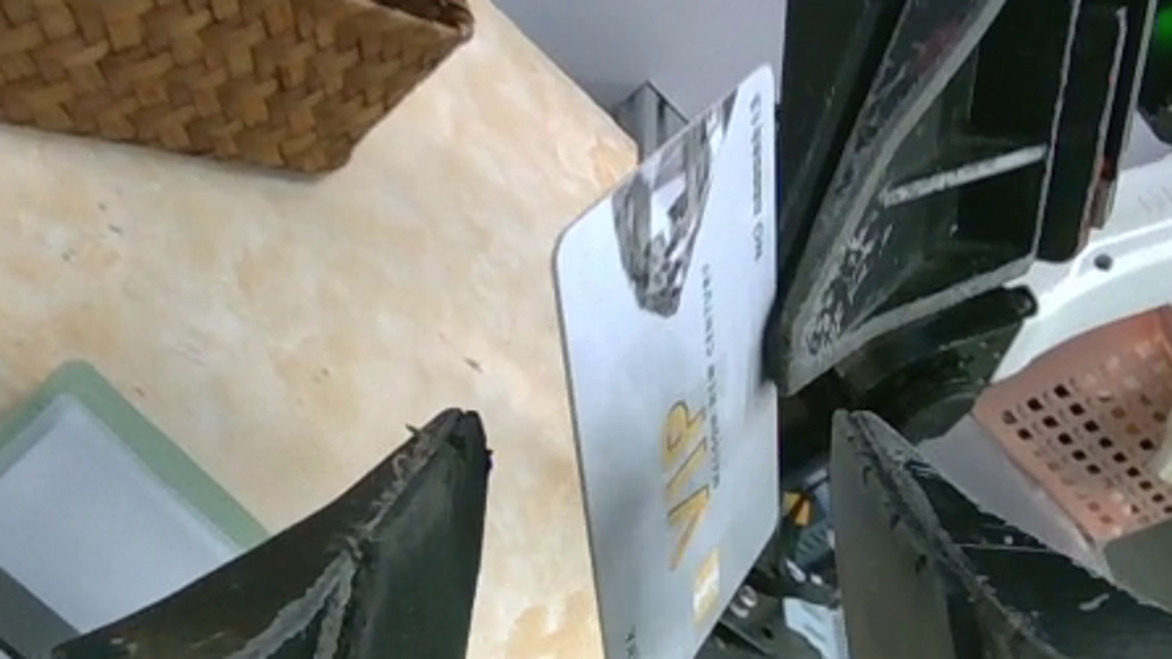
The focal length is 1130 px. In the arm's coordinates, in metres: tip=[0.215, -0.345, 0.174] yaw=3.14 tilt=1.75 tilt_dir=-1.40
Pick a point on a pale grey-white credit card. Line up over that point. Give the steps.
Pale grey-white credit card: pixel (678, 417)
Spot straight below the gripper: (654, 431)
Error right in the picture ≈ 0.002 m
Error up in the picture ≈ 0.003 m
Picture right, in the arm's axes = (cos(yaw), sin(yaw)) = (cos(3.14), sin(3.14)) = (-1.000, 0.002)
Picture up, in the arm's axes = (-sin(yaw), cos(yaw)) = (-0.002, -1.000)
Move = error right × picture right + error up × picture up = 0.002 × (-1.000, 0.002) + 0.003 × (-0.002, -1.000) = (-0.002, -0.003) m
New position = tip + move = (0.215, -0.345) + (-0.002, -0.003) = (0.213, -0.348) m
Distance to move = √((-0.002)² + (-0.003)²) = 0.004 m
Already lined up (within 0.02 m)? 0.004 < 0.02, so yes
